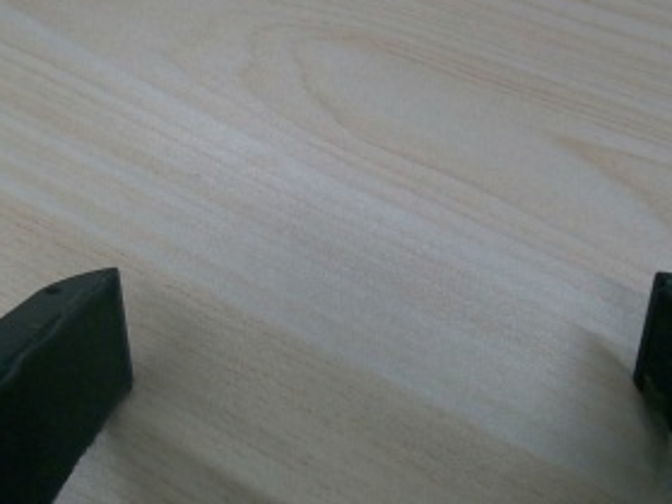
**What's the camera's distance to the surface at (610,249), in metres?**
0.112 m.

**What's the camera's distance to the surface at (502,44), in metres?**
0.140 m.

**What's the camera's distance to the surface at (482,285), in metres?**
0.108 m.

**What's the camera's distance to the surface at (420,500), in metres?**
0.089 m.

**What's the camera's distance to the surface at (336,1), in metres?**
0.147 m.

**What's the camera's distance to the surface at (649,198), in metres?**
0.118 m.

